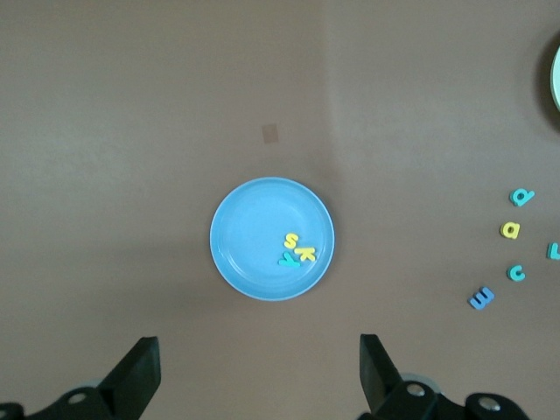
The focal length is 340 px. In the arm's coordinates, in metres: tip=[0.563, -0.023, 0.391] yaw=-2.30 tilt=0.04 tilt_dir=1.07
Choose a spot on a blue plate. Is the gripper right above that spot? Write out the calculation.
Blue plate: pixel (271, 238)
Where the gripper would land: (286, 228)
Gap right in the picture ~ -0.025 m
Gap up in the picture ~ -0.016 m
Picture right, in the arm's axes = (cos(yaw), sin(yaw)) = (cos(-2.30), sin(-2.30)) = (-0.666, -0.746)
Picture up, in the arm's axes = (-sin(yaw), cos(yaw)) = (0.746, -0.666)
Move = gap right * picture right + gap up * picture up = -0.025 * (-0.666, -0.746) + (-0.016) * (0.746, -0.666) = (0.005, 0.029) m
New position = tip + move = (0.563, -0.023) + (0.005, 0.029) = (0.568, 0.006) m
Length of the move = sqrt(0.005**2 + 0.029**2) = 0.029 m
Lined up (within 0.02 m)? 0.029 >= 0.02, so no
